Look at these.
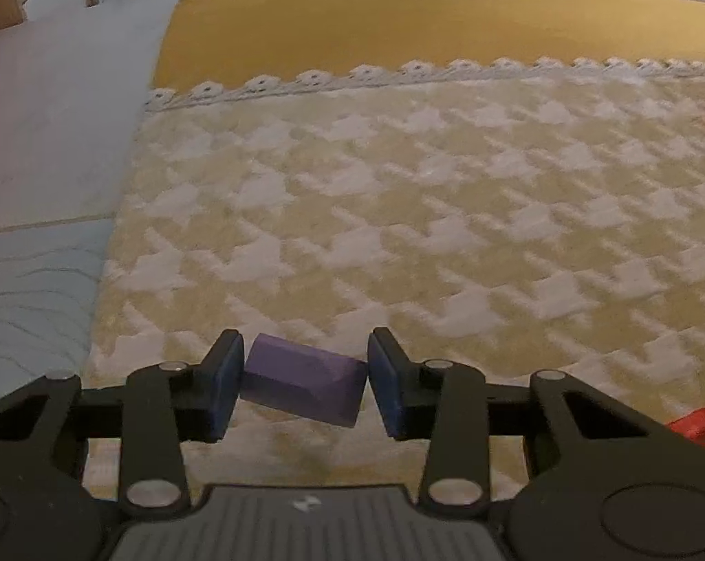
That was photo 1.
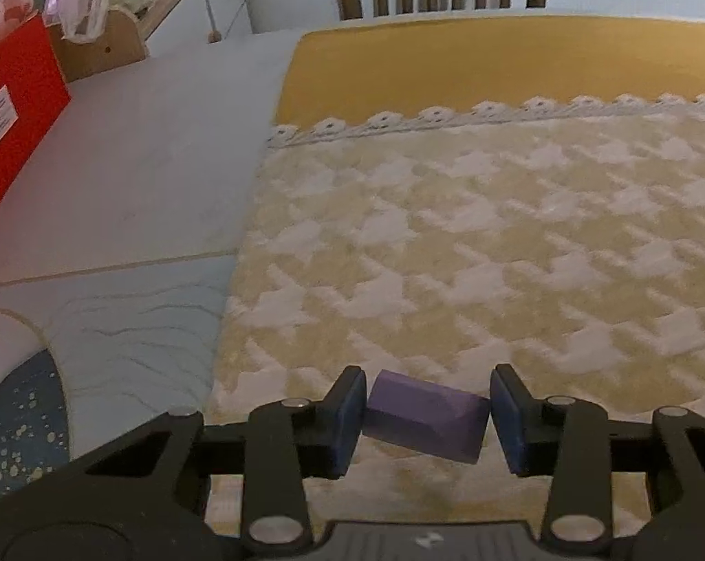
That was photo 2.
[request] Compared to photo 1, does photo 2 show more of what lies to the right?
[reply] no
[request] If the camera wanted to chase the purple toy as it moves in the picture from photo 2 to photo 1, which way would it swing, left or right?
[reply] left
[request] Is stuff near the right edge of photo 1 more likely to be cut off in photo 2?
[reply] yes
